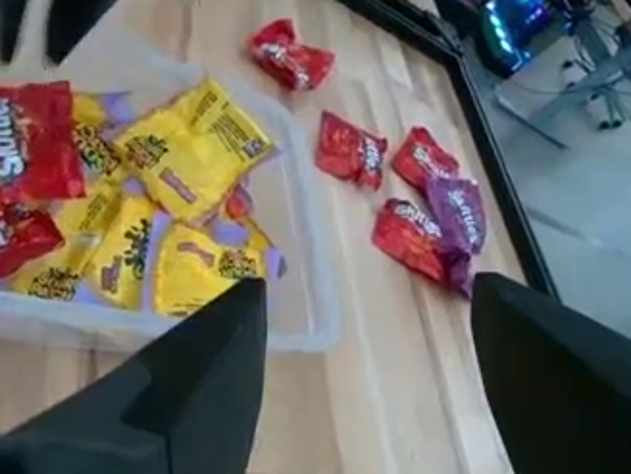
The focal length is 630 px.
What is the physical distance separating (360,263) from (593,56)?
11.027ft

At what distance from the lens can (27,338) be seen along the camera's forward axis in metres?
0.307

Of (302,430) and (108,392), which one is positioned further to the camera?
(302,430)

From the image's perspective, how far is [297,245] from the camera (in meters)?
0.457

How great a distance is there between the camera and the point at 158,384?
0.067m

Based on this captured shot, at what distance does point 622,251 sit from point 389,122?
3.019 meters

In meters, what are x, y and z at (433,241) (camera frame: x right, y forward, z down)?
(0.108, 0.578, 0.004)

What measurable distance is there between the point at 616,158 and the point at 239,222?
408.9 cm

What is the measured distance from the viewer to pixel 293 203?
1.549 feet

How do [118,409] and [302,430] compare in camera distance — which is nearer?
[118,409]

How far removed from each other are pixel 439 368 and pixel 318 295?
142 mm

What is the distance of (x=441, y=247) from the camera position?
579mm

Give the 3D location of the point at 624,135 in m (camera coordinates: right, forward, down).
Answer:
(2.078, 4.173, -0.681)

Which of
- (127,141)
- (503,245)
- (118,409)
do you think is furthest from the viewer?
(503,245)

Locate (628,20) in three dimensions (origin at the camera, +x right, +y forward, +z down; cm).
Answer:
(145.1, 284.1, -100.4)

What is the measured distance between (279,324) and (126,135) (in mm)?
149

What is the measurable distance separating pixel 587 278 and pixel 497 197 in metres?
2.385

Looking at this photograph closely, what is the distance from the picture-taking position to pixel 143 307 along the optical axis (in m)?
0.324

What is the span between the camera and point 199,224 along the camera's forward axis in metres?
0.366

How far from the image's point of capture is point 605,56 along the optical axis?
3.301 meters

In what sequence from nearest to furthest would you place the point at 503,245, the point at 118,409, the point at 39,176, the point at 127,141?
the point at 118,409 < the point at 39,176 < the point at 127,141 < the point at 503,245

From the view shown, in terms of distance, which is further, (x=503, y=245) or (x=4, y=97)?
(x=503, y=245)

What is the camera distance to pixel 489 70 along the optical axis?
345.3 centimetres
